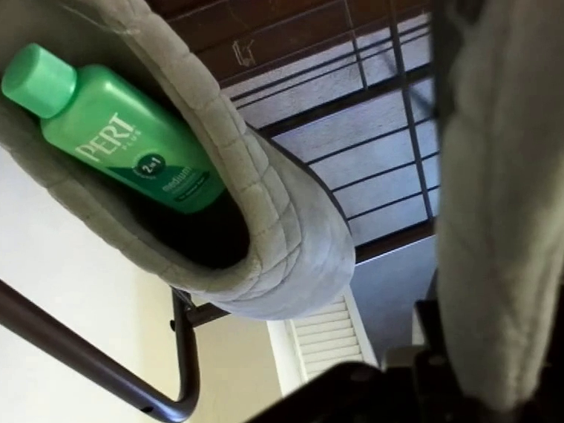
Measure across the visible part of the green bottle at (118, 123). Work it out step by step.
Actual size ~ 3.9 cm
Opposite edges: (93, 167), (139, 89)
Size in the image = sqrt((139 - 93)**2 + (167 - 89)**2) = 91 px
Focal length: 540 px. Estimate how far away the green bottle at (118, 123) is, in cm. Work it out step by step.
Depth = focal length * actual size / size in the image = 540 * 3.9 / 91 = 23.1 cm
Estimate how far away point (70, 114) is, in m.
0.208
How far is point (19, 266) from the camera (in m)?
0.774
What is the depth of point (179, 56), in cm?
21.5
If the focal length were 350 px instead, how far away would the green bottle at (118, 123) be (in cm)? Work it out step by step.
Depth = focal length * actual size / size in the image = 350 * 3.9 / 91 = 15.0 cm
